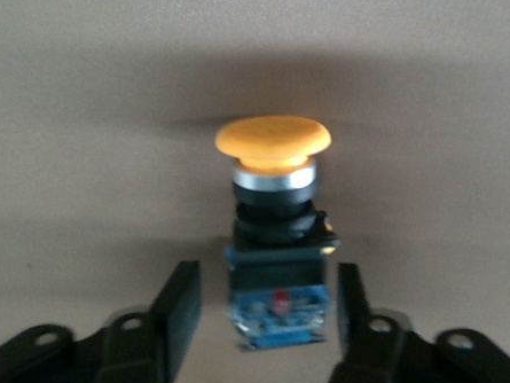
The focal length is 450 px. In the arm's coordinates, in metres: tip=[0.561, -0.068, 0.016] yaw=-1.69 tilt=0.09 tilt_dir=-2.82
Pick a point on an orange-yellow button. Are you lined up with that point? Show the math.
Orange-yellow button: pixel (272, 145)
Going straight down, the gripper lands at: (270, 288)
Gap right in the picture ≈ 0.001 m
Gap up in the picture ≈ 0.056 m
Picture right, in the arm's axes = (cos(yaw), sin(yaw)) = (cos(-1.69), sin(-1.69)) = (-0.119, -0.993)
Picture up, in the arm's axes = (-sin(yaw), cos(yaw)) = (0.993, -0.119)
Move = gap right * picture right + gap up * picture up = 0.001 * (-0.119, -0.993) + 0.056 * (0.993, -0.119) = (0.055, -0.008) m
New position = tip + move = (0.561, -0.068) + (0.055, -0.008) = (0.616, -0.076) m
Distance to move = sqrt(0.055^2 + (-0.008)^2) = 0.056 m
Lined up (within 0.02 m)? 0.056 >= 0.02, so no
